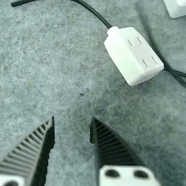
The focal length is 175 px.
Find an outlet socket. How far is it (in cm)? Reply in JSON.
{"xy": [134, 54], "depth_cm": 14.1}
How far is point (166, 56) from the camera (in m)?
0.163
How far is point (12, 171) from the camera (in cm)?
7.7
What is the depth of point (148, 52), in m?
0.145
